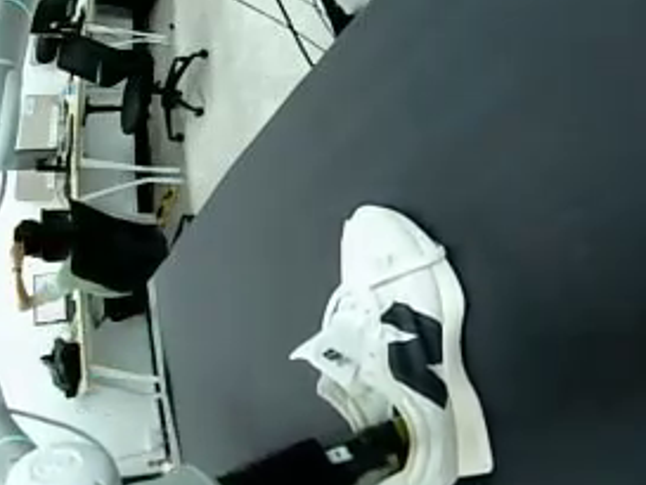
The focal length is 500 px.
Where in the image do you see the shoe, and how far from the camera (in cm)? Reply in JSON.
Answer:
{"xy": [410, 356], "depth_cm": 41.2}

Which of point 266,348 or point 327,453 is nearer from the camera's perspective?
point 327,453

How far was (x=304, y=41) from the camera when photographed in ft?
7.024

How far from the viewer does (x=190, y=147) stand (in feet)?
10.660

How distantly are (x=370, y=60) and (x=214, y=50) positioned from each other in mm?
2770

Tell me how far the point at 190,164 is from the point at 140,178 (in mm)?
602

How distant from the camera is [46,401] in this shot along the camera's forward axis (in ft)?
9.278

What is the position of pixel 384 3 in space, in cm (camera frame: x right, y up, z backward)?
(7.7, 29.0, -55.2)

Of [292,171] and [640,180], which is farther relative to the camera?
[292,171]

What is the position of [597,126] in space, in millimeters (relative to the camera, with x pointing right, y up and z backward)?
(215, 97, -345)

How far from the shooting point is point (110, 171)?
3653 mm

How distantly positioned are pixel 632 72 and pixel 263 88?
7.487 ft

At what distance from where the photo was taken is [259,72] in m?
2.503

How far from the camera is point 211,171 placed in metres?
2.933

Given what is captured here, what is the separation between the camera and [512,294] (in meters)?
0.405

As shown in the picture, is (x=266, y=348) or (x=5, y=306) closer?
(x=266, y=348)

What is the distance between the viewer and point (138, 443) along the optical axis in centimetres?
305.7

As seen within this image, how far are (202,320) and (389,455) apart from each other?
65.5 centimetres
